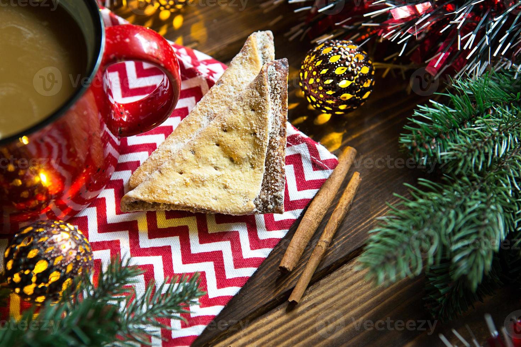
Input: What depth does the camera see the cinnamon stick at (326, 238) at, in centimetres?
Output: approx. 39.6cm
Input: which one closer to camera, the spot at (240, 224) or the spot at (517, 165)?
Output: the spot at (517, 165)
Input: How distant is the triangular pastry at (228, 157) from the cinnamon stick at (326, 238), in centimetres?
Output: approx. 7.4cm
